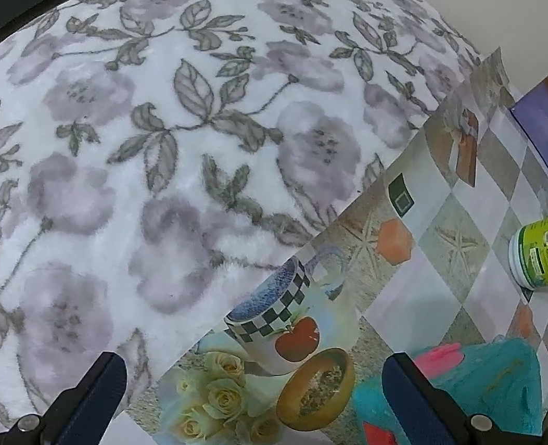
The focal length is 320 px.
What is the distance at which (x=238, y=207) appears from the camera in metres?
0.179

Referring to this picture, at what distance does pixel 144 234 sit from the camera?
0.162 m

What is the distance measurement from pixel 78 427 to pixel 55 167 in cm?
15.8

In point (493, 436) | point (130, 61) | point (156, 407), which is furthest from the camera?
point (130, 61)

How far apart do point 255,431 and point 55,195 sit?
0.175 m

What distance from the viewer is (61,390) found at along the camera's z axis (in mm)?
124

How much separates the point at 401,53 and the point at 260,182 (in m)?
0.220

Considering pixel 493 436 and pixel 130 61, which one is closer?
pixel 493 436

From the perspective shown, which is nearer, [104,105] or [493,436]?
[493,436]

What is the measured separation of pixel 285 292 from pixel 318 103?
138 millimetres

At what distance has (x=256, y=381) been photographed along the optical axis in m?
0.149

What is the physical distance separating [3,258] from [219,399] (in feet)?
0.490

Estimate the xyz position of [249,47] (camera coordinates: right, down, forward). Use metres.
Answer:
(-0.017, -0.138, 0.224)

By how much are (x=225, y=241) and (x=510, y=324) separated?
244 mm

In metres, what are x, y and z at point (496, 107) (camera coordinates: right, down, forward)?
(0.266, -0.147, 0.298)

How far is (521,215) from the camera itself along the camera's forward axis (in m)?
0.251

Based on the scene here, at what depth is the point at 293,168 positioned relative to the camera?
0.643ft

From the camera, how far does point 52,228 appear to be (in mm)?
150

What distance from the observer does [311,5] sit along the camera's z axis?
265 millimetres

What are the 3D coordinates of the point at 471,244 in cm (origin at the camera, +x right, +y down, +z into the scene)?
(15.7, 1.2, 21.8)

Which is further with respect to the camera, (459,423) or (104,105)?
(104,105)

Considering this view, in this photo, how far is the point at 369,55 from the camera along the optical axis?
256 millimetres

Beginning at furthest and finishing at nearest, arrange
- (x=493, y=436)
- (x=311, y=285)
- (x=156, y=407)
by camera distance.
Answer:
(x=311, y=285), (x=156, y=407), (x=493, y=436)
